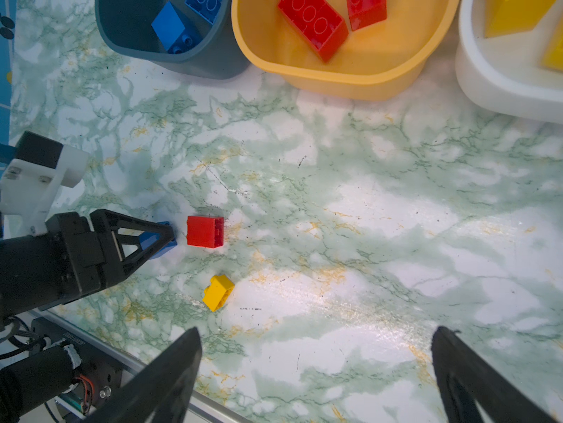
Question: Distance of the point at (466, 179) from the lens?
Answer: 17.7 centimeters or so.

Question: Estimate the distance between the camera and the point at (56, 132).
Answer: Close to 42.3 centimeters.

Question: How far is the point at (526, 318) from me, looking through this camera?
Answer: Roughly 16.2 centimeters.

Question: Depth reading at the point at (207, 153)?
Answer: Approximately 29.5 centimeters.

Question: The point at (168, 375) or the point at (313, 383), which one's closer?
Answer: The nearer one is the point at (168, 375).

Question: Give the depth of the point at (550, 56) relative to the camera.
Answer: Close to 13.6 centimeters.

